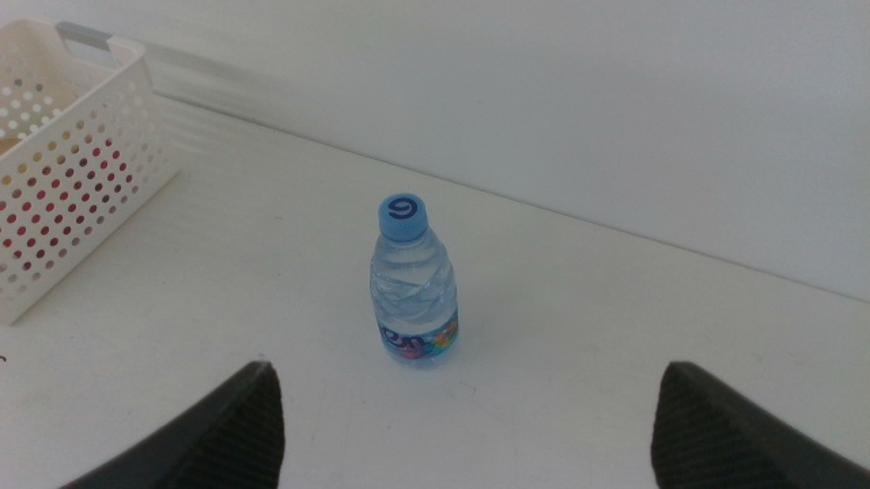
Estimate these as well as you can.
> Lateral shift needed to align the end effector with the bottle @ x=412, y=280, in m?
Maybe 0.022 metres left.
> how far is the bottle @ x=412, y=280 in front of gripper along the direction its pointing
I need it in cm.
The bottle @ x=412, y=280 is 28.2 centimetres ahead.
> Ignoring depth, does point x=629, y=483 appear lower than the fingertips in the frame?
Yes.
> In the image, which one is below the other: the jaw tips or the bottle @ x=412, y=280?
In the image, the jaw tips are below the bottle @ x=412, y=280.
